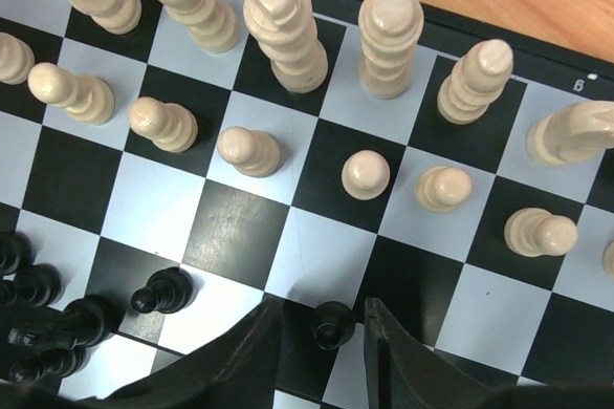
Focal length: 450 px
The along-axis distance from the fingertips to the board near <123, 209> works out to 3 cm.
Lining my fingers up with the board takes a sideways move of 7 cm to the left.
Aligning the TCP with the black pawn near <166, 294> requires a shift to the left.
